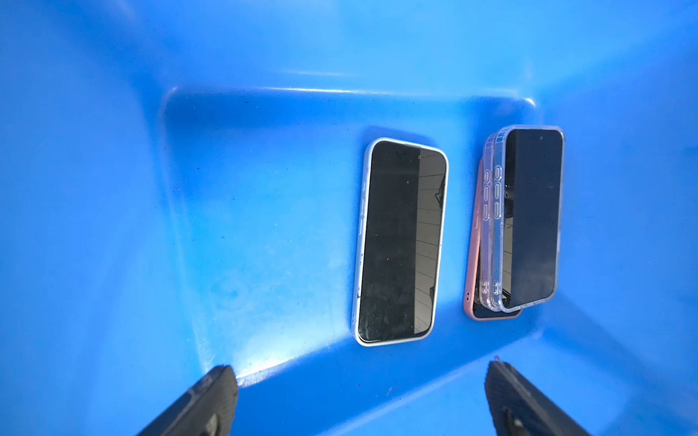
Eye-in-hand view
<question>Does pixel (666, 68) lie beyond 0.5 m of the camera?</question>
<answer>No</answer>
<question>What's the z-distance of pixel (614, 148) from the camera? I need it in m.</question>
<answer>0.226 m</answer>
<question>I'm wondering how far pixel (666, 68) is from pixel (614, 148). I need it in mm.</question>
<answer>58 mm</answer>
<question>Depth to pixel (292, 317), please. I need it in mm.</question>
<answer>193 mm</answer>
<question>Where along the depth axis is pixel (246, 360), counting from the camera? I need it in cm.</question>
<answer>18.3 cm</answer>
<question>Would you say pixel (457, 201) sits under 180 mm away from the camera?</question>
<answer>No</answer>
